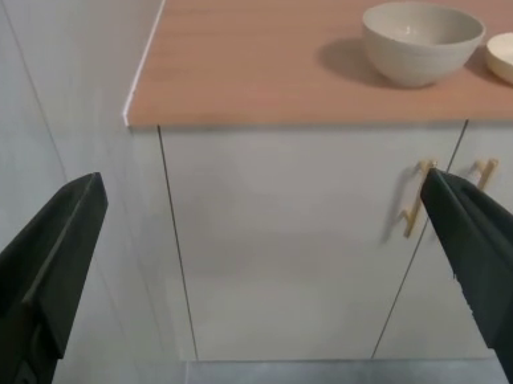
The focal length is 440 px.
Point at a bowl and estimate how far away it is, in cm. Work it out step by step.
Location: (416, 53)
Edge pixels: (365, 44), (479, 44)
Apparent size = 479 − 365 = 114 px
Actual size ≈ 12.2 cm
Depth = focal length × actual size / apparent size = 440 × 12.2 / 114 = 47.1 cm
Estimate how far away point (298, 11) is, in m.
0.711
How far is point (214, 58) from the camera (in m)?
0.568
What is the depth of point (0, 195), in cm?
22.8
